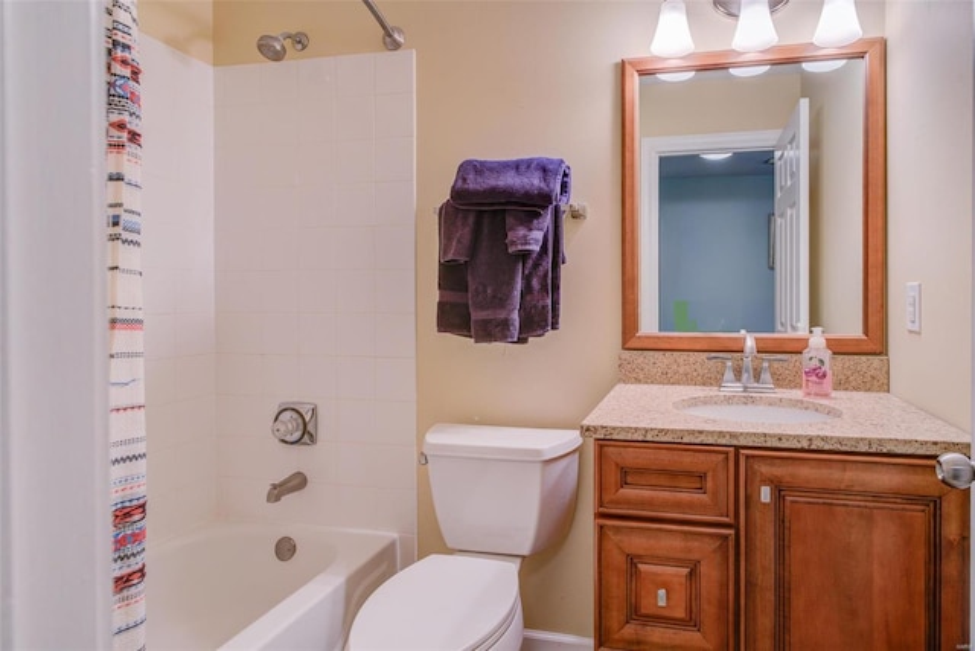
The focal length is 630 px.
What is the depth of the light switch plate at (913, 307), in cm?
150.3
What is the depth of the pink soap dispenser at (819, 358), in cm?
166.9
